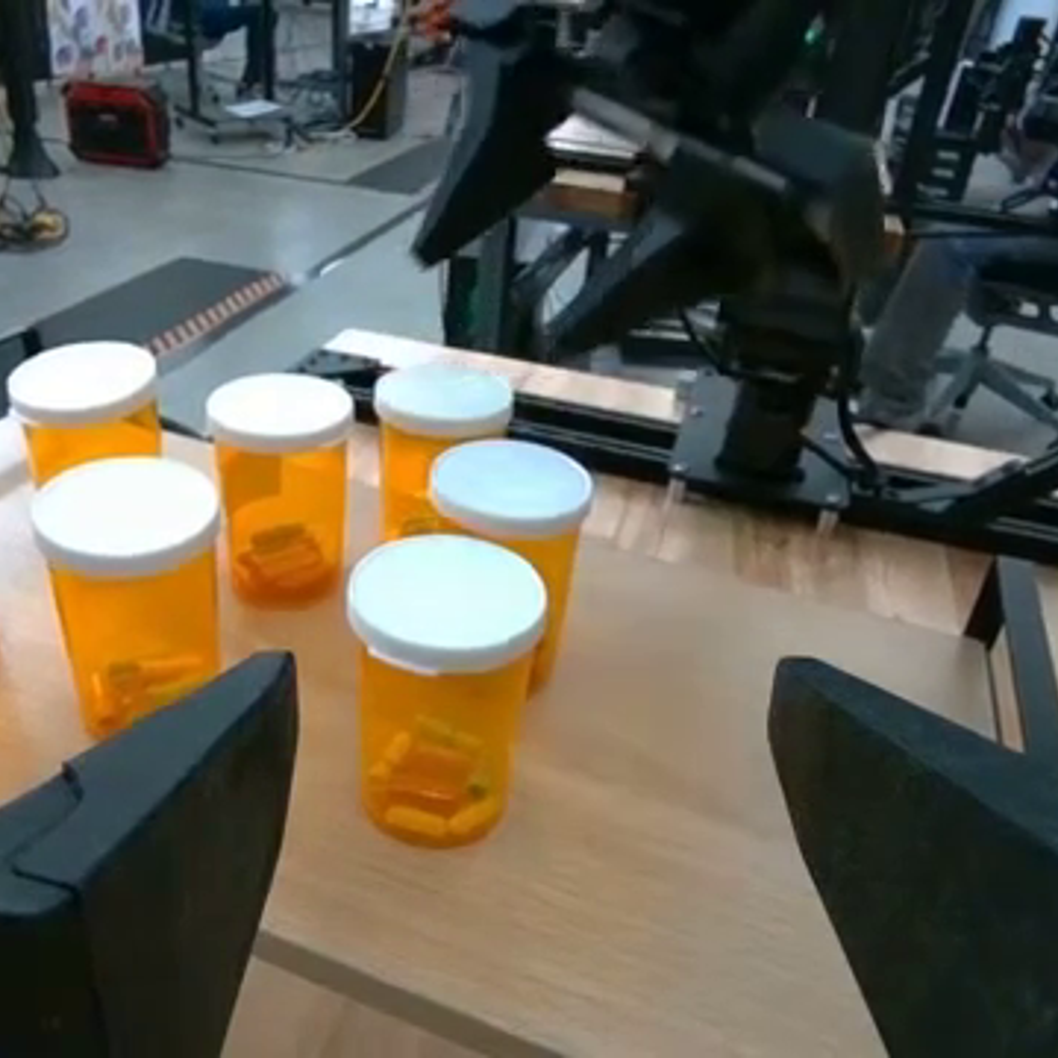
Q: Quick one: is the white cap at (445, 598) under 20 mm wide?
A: no
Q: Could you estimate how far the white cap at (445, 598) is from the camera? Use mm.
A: 212 mm
